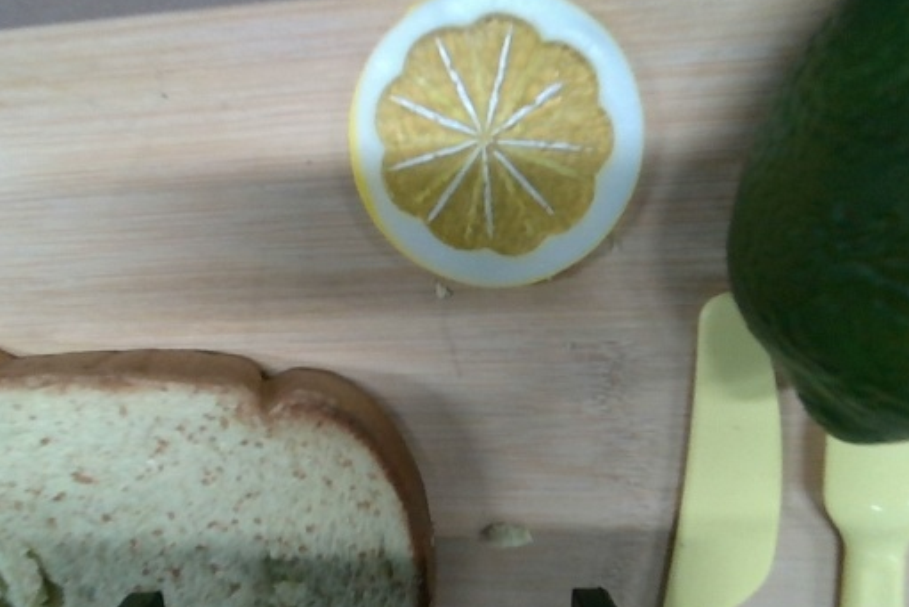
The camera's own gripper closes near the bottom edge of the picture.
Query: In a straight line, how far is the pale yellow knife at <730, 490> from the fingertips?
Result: 87 millimetres
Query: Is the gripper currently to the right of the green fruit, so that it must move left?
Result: No
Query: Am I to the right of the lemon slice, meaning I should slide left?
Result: No
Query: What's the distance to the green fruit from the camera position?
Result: 87 millimetres
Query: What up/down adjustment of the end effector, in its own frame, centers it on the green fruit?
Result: Up 86 millimetres
